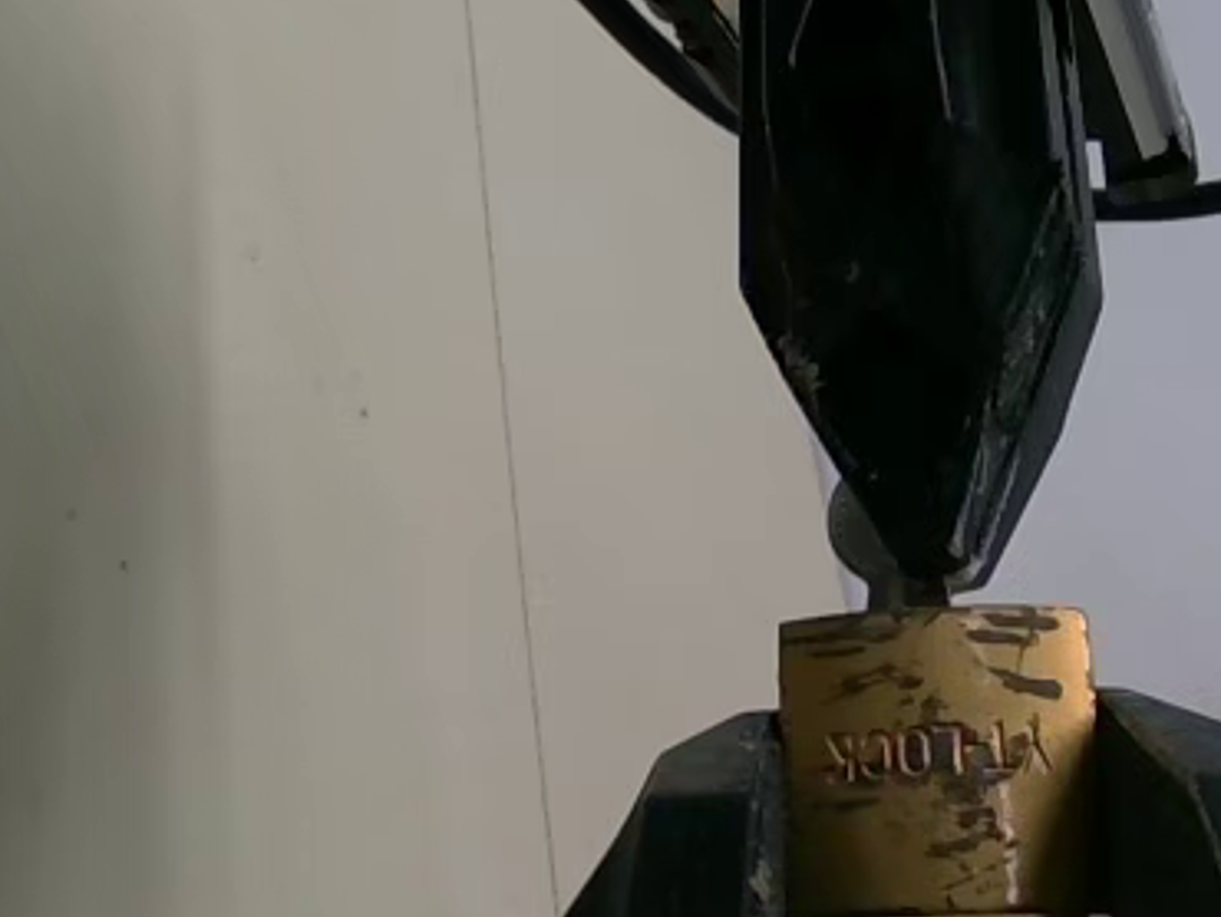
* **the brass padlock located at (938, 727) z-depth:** 9.5 cm
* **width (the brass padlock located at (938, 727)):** 2.2 cm
